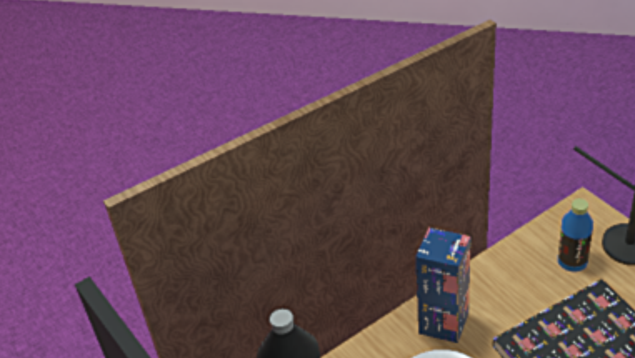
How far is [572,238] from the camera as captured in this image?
1.59 m

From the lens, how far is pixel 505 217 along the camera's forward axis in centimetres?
290.0

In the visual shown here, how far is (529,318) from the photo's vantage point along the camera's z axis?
1.54 m

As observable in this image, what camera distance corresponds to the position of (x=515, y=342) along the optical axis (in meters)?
1.51

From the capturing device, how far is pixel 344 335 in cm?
211.4

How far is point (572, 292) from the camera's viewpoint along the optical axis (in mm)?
1608
